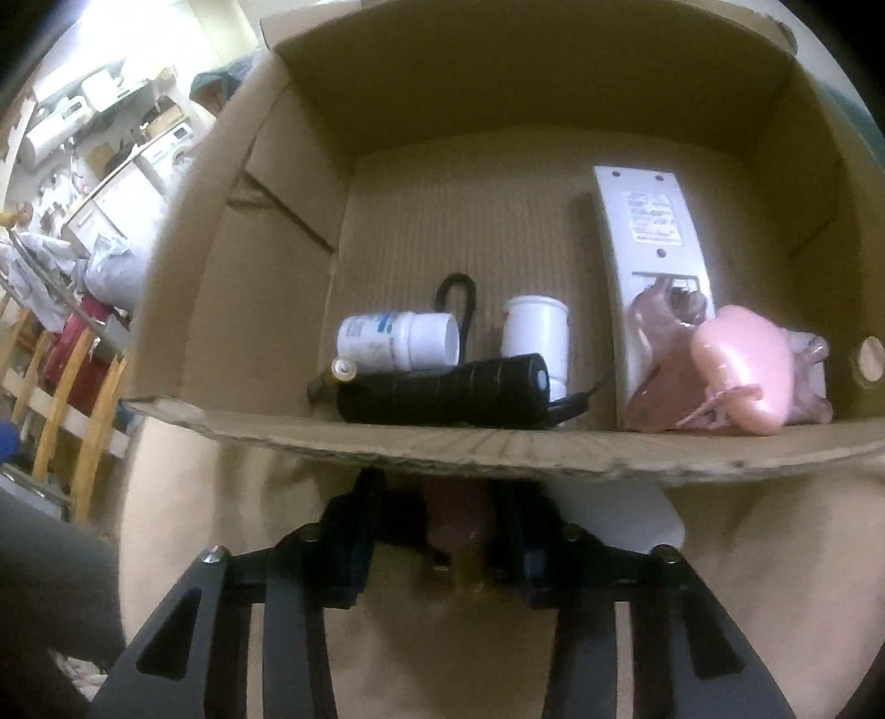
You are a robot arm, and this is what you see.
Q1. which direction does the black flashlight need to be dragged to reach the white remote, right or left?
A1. Right

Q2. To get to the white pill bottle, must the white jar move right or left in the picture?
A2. Left

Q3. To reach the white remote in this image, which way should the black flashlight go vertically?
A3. Up

